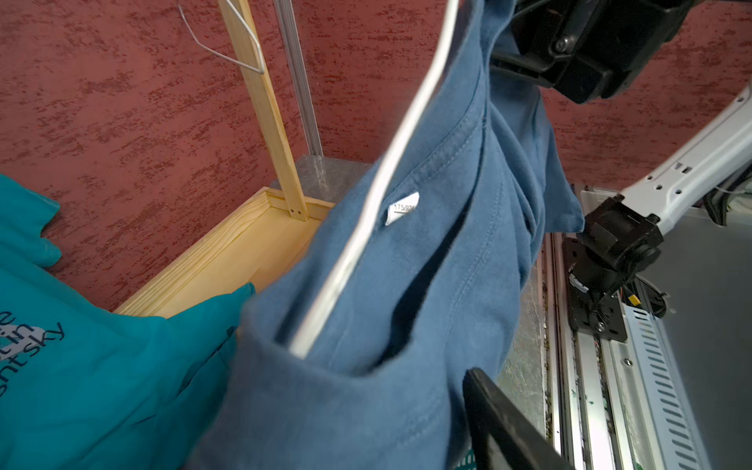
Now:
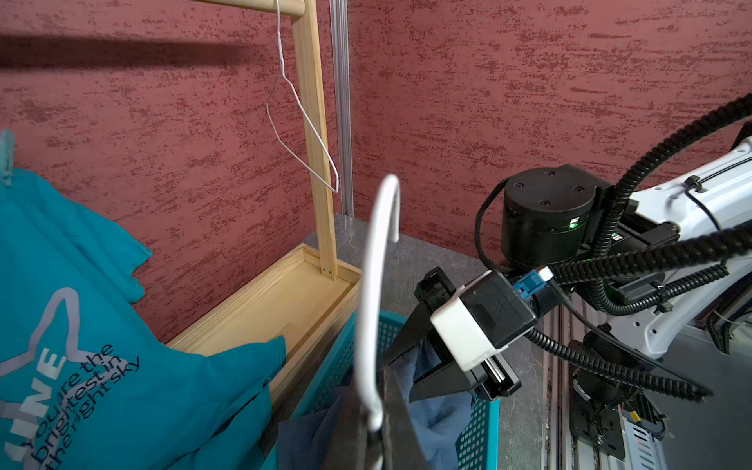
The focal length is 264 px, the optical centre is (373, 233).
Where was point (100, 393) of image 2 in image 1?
[12, 369]
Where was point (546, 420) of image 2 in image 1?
[543, 320]
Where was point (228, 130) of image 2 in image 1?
[130, 42]
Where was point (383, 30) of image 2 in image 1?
out of view
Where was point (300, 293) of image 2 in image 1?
[269, 239]
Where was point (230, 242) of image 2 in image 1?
[174, 191]
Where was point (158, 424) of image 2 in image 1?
[111, 393]
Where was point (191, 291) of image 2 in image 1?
[137, 252]
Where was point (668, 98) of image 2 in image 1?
out of view
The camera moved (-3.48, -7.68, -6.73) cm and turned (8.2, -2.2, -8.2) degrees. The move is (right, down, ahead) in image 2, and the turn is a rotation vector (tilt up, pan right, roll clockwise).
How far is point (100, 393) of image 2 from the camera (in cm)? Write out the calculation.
Match in image 1: (12, 369)
Lens distortion: small, but non-square pixels can throw off triangulation
Estimated depth: about 34.1 cm
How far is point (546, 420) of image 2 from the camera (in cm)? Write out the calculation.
Match in image 1: (543, 320)
Lens distortion: small, but non-square pixels can throw off triangulation
Estimated depth: about 46.1 cm
